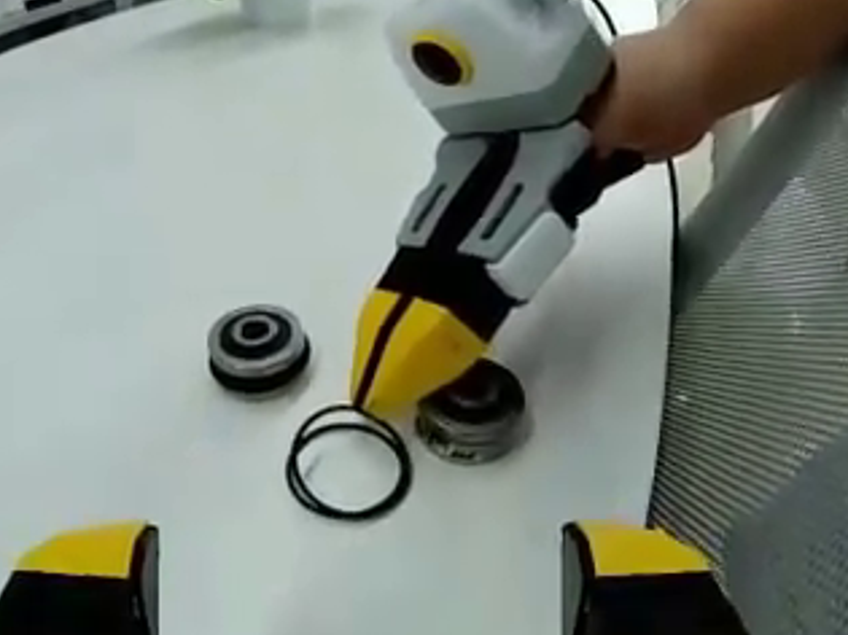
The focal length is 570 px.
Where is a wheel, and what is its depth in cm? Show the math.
Location: (257, 351)
Edge pixels: (208, 349), (310, 349)
Size in the image = 310 − 208 = 102 px
Actual size ≈ 4.3 cm
Distance from the camera = focal length × actual size / size in the image = 570 × 4.3 / 102 = 24.0 cm
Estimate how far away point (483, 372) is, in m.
0.218
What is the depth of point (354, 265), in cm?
31.0
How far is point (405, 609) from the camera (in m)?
0.159
